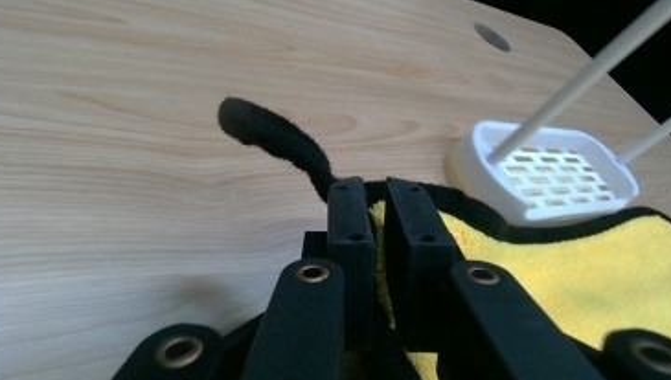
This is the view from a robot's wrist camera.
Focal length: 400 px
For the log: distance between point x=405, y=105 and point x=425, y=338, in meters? 0.211 meters
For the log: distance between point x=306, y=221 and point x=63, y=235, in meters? 0.089 meters
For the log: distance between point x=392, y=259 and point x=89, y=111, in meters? 0.142 meters
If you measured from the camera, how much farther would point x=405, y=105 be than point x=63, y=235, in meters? 0.143 meters
